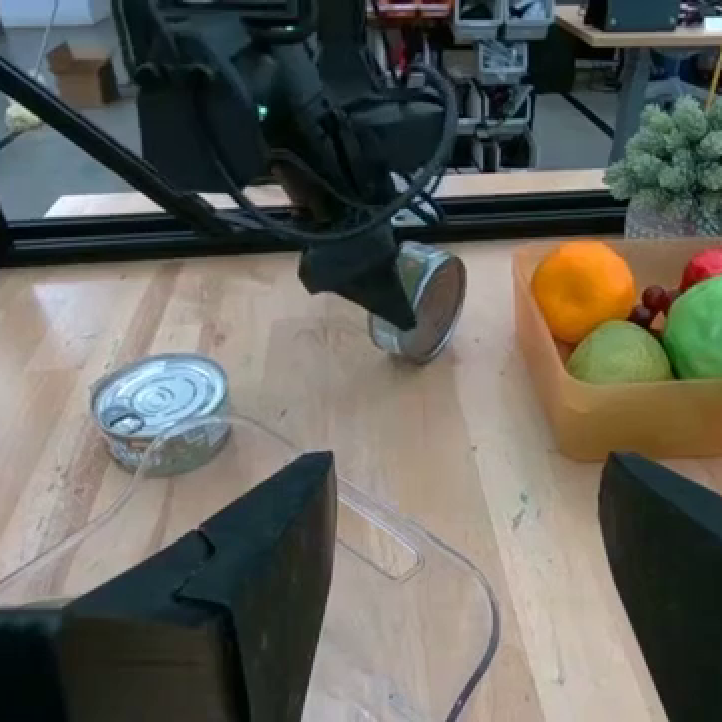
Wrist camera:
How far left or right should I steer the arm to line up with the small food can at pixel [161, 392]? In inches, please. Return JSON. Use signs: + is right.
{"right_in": -6.5}

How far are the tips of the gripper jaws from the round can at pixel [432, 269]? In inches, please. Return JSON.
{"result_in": 13.7}

